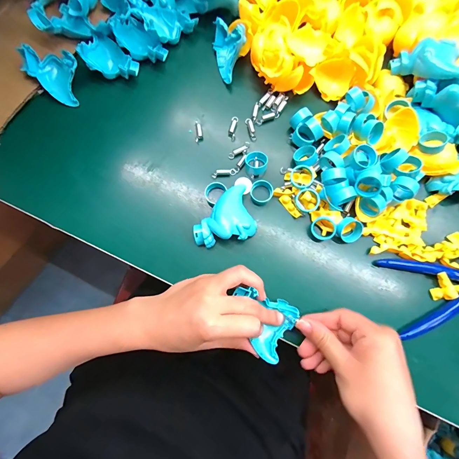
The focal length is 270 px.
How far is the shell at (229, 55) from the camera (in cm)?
32.2
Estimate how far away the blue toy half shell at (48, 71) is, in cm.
32.1
